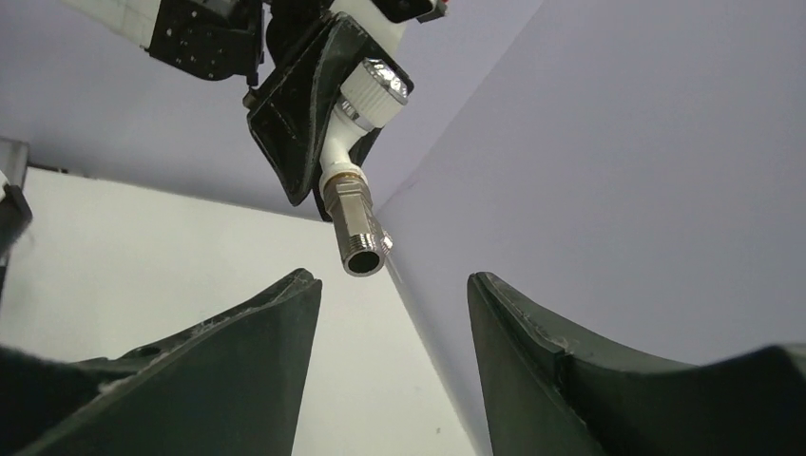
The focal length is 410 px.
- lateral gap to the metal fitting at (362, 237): 1.4 cm to the left.
